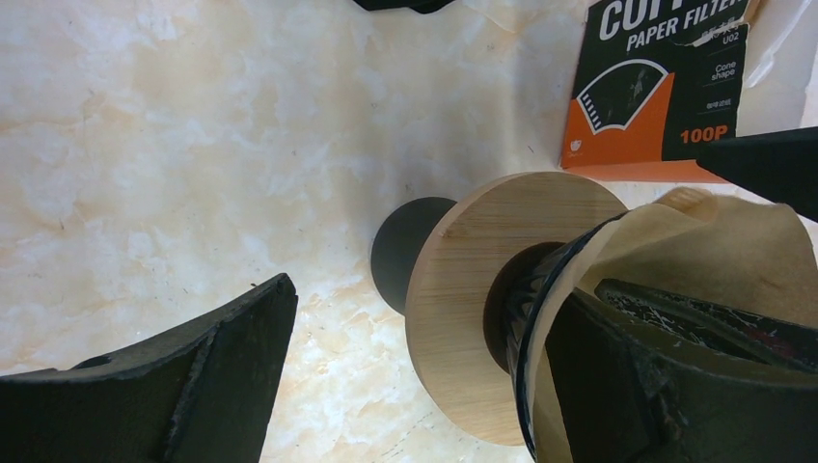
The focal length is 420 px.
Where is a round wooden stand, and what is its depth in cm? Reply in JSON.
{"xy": [535, 207], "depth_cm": 16.9}
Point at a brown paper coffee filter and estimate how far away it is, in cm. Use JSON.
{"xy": [714, 248], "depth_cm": 13.0}
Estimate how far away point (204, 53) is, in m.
0.252
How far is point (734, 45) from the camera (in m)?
0.217
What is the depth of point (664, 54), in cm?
26.0
